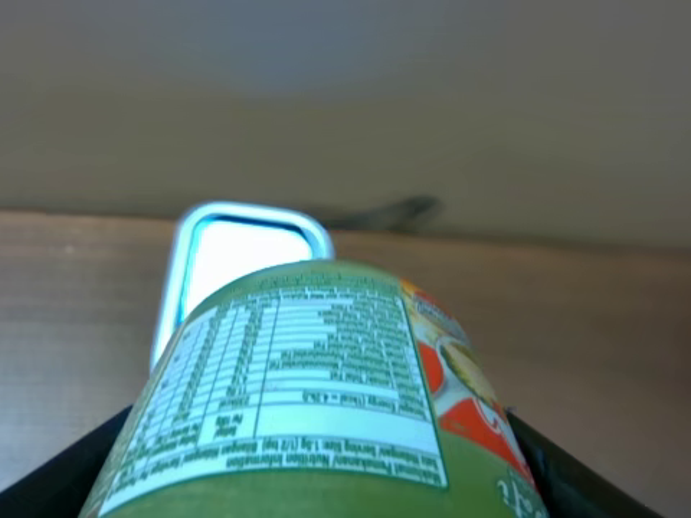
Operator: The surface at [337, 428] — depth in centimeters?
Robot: 5.6 centimeters from the camera.
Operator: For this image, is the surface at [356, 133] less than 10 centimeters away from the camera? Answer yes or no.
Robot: No.
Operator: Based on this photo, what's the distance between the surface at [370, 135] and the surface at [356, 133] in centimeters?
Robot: That's roughly 1.0 centimeters.
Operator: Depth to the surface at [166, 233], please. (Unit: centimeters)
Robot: The surface at [166, 233] sits about 37.8 centimeters away.
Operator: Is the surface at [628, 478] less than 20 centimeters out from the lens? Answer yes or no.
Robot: No.
